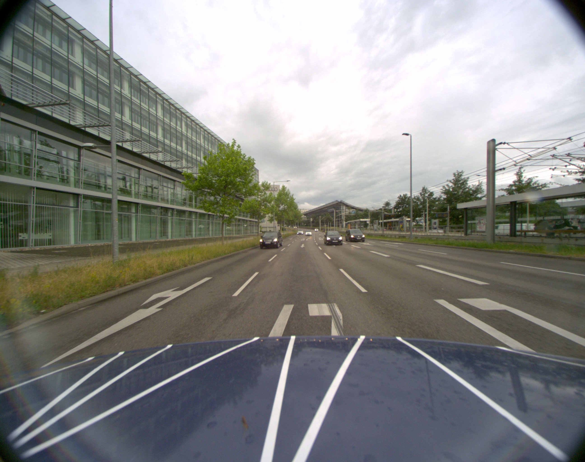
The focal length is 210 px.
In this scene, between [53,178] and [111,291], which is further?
[53,178]

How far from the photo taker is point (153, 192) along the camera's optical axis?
930 inches

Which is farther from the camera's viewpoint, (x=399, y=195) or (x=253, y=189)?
(x=399, y=195)

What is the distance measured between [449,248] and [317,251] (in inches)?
381

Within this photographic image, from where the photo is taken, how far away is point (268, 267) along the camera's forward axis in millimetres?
9676

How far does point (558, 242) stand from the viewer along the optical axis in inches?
426

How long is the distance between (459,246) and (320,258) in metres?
10.4

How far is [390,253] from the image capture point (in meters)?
13.3

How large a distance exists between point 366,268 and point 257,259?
21.5 feet

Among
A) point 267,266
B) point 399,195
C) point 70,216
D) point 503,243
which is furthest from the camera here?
point 399,195

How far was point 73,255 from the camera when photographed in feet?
41.5

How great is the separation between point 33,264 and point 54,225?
898 cm

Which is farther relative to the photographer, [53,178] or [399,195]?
[399,195]

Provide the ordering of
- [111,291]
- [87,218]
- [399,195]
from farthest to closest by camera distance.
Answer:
[399,195], [87,218], [111,291]

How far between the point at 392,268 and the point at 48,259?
57.4 ft

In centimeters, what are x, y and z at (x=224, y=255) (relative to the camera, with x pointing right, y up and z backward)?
(-465, -151, -1375)

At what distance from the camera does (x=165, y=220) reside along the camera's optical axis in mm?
26206

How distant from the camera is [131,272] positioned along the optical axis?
276 inches

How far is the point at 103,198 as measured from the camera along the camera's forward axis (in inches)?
688

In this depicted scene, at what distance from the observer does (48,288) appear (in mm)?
5010

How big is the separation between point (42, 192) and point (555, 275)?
2790cm

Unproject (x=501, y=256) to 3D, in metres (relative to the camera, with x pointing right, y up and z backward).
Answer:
(10.88, -1.19, -10.73)

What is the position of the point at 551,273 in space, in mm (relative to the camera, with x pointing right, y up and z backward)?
(8458, -1332, -6733)
